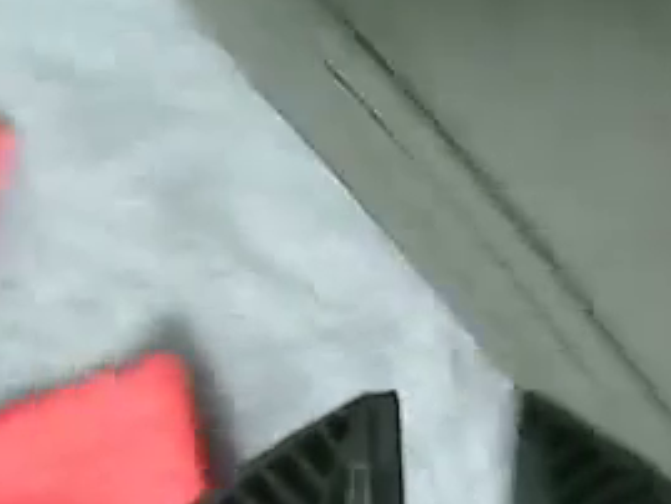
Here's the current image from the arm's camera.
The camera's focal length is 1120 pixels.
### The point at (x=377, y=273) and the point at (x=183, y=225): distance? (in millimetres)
About 38 millimetres.

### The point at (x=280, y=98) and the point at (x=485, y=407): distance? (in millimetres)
About 68 millimetres.

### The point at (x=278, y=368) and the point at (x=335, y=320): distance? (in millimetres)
About 16 millimetres.

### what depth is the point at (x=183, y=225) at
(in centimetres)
About 21.5 centimetres.

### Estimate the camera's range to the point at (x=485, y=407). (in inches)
About 8.3 inches.

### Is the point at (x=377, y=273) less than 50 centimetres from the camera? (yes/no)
Yes.

